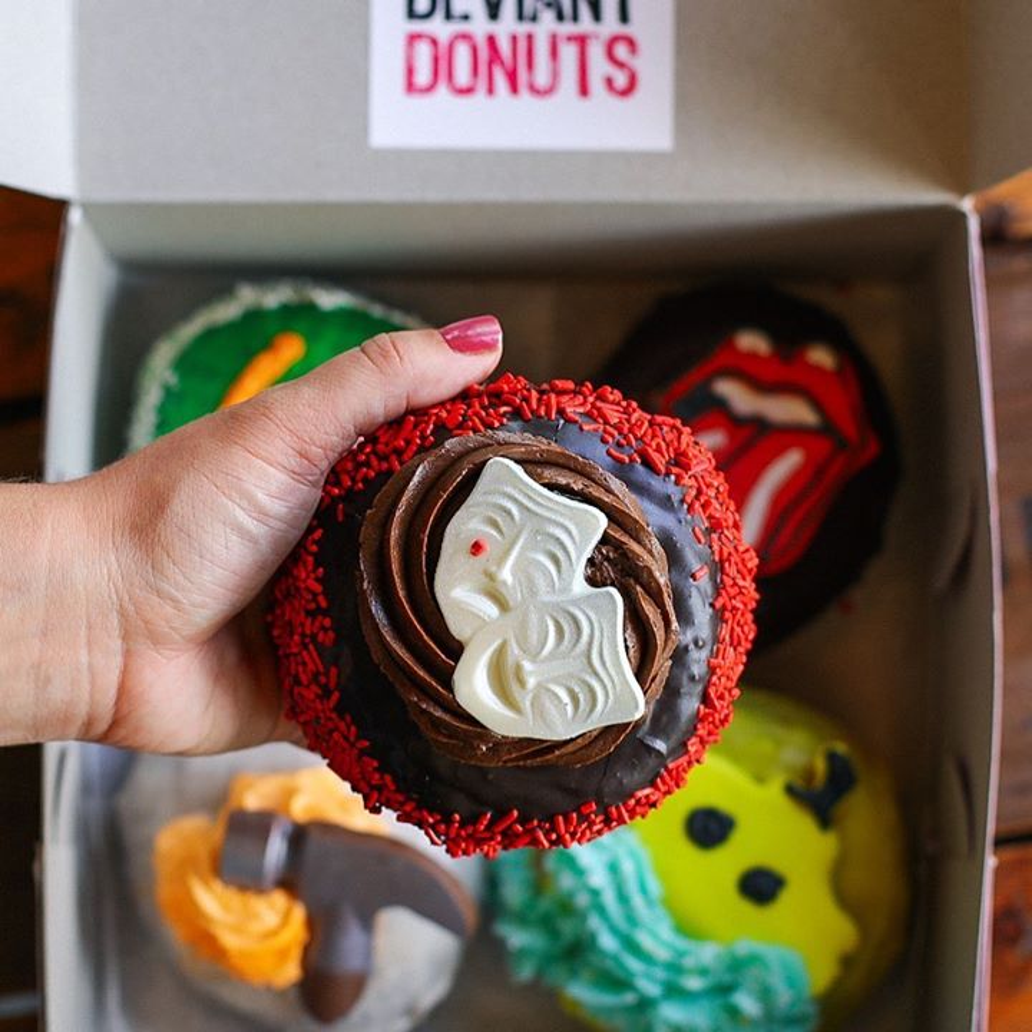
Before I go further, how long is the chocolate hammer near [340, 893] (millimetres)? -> Approximately 64 millimeters.
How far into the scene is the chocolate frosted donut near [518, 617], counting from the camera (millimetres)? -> Approximately 362 millimeters.
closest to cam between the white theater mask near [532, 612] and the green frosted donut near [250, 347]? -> The white theater mask.
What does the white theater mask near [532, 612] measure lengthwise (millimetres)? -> Approximately 53 millimeters.
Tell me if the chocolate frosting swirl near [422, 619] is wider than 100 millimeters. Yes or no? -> No.
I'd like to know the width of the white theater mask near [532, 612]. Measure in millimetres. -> Approximately 31 millimeters.
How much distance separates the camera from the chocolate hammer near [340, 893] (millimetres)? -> Approximately 487 millimeters.
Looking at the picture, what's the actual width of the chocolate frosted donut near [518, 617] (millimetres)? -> Approximately 93 millimeters.
